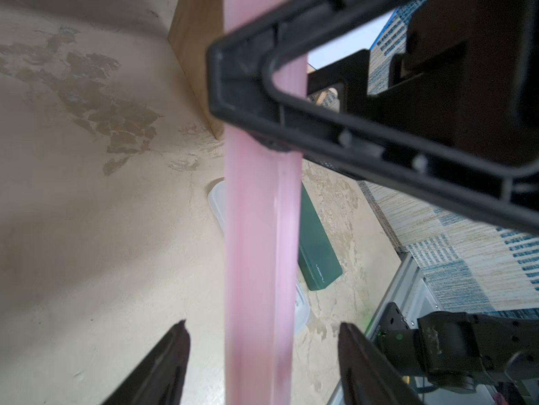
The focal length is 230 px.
To center on the dark green case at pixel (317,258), the arm must translate right.
Moving straight along its axis, the tool tip reaches the level of the dark green case after 238 millimeters.
